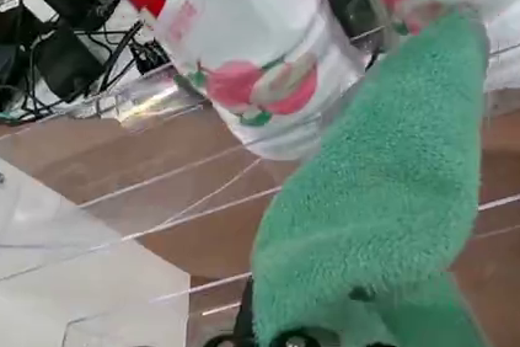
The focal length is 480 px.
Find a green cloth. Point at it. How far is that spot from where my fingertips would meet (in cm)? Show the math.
Where the fingertips would meet: at (276, 303), depth ≈ 15.6 cm
Green cloth: at (370, 223), depth ≈ 13.1 cm
Forward = object depth - fingertip depth = 13.1 - 15.6 = -2.5 cm
Right of the fingertips ≈ 2.7 cm
Down from the fingertips ≈ -3.1 cm
Total distance = √(forward² + right² + down²) = √((-2.5)² + 2.7² + (-3.1)²) = 4.8 cm
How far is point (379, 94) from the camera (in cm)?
14.6
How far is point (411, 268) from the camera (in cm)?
12.8
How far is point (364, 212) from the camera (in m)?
0.133
